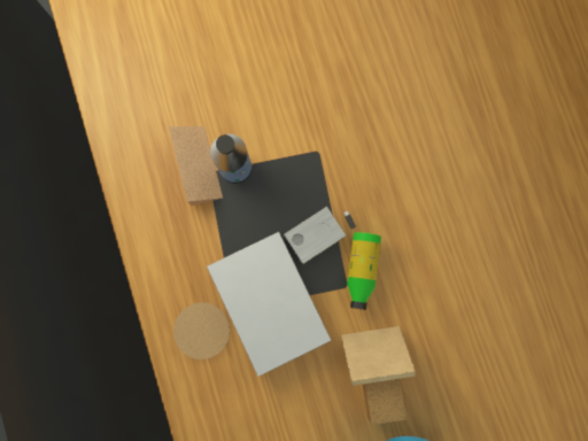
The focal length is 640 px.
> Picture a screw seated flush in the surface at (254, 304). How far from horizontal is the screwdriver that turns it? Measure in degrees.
90°
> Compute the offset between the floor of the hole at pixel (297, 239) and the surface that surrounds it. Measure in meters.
0.020 meters
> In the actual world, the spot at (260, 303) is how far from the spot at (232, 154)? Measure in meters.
0.273 meters
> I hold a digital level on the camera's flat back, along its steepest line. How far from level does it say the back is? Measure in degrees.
7°
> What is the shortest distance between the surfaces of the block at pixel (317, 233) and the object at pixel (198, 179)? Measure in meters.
0.137 meters
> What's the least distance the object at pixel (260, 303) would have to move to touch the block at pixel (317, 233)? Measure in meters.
0.007 meters
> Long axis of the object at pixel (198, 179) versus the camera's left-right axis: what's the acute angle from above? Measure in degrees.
75°
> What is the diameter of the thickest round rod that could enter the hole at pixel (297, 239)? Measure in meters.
0.022 meters
